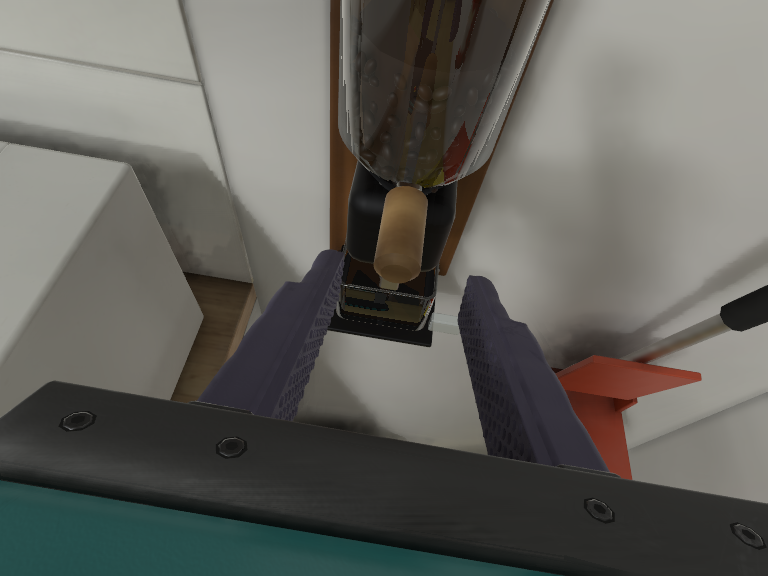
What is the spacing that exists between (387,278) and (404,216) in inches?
1.30

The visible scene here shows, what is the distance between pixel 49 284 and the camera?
0.296 metres

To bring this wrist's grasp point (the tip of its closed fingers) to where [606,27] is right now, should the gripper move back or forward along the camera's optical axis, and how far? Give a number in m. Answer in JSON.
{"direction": "forward", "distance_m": 0.090}

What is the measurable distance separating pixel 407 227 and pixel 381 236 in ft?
0.046

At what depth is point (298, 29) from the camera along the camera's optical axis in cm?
32.6

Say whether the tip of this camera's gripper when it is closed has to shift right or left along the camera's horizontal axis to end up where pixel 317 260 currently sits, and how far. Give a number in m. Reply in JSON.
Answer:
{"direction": "left", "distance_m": 0.036}

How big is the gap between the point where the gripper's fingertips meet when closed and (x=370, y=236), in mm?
137

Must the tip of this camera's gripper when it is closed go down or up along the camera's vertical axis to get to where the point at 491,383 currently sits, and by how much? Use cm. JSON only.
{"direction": "down", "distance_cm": 3.0}

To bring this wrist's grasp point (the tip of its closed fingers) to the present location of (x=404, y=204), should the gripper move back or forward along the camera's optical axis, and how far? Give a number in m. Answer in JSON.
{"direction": "forward", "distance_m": 0.026}

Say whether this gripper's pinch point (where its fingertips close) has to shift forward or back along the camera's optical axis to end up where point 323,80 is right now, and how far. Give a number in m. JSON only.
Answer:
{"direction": "forward", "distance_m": 0.149}

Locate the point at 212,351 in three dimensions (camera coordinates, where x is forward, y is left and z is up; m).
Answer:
(0.564, 0.216, -0.080)

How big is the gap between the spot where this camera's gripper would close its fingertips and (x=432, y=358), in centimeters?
56.8

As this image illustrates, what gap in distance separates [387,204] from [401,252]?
0.037m

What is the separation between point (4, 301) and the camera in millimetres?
285

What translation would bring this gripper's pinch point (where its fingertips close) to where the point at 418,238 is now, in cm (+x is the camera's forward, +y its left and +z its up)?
(1.9, -0.9, 2.5)

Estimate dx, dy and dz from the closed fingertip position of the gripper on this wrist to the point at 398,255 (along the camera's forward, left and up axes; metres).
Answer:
(0.008, 0.001, 0.015)

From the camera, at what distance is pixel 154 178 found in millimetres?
470

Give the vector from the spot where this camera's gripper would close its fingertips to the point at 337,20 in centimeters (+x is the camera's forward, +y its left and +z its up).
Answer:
(9.1, 4.0, 17.9)

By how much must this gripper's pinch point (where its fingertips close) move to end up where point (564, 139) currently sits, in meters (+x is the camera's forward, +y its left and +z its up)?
(0.165, -0.142, 0.123)

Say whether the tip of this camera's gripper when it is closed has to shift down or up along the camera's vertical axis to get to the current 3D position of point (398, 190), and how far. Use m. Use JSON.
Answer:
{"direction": "up", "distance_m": 0.052}
